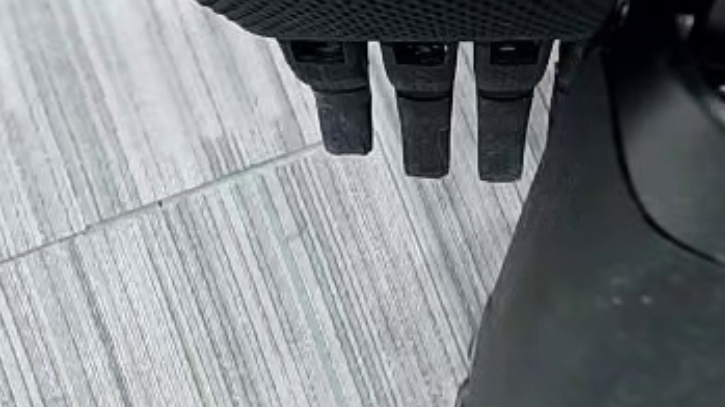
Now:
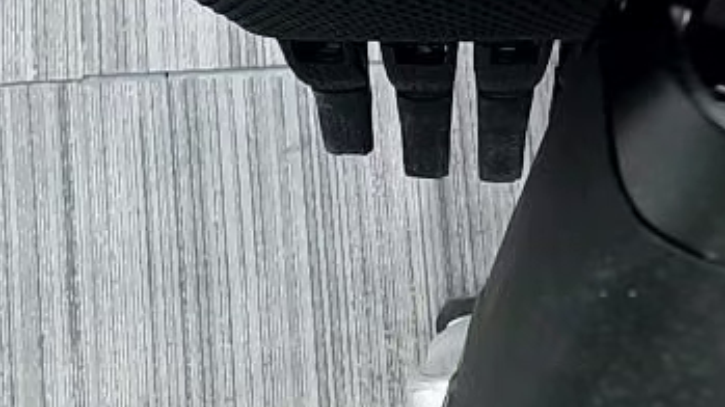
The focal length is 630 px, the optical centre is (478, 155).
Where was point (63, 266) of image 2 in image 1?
[119, 402]
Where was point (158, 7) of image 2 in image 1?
[134, 144]
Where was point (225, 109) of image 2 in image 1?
[221, 218]
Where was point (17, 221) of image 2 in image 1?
[67, 373]
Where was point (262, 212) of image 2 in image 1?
[282, 302]
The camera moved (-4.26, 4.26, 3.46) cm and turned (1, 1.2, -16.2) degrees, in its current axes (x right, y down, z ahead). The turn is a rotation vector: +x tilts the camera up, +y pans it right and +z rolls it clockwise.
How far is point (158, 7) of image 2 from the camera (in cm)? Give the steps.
Match in image 1: (134, 144)
Lens distortion: small
Without the rotation = (134, 144) rotated by (-1, -1.2, 16.2) degrees = (133, 56)
Disparity in y = 56 − 7 = 49 px
Pixels from centre = 56 − 155 = -99 px
Depth = (focal length × move down − pixels from centre × move ahead) / disparity = (630 × 4.26 − (-99) × 3.46) / 49 = (2683.8 − (-342.54)) / 49 = 3026.34 / 49 = 61.8 cm
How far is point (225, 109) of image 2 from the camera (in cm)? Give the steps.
Match in image 1: (221, 218)
Lens distortion: small
Without the rotation = (221, 218) rotated by (-1, -1.2, 16.2) degrees = (196, 153)
Disparity in y = 153 − 109 = 44 px
Pixels from centre = 153 − 155 = -2 px
Depth = (focal length × move down − pixels from centre × move ahead) / disparity = (630 × 4.26 − (-2) × 3.46) / 44 = (2683.8 − (-6.92)) / 44 = 2690.72 / 44 = 61.2 cm
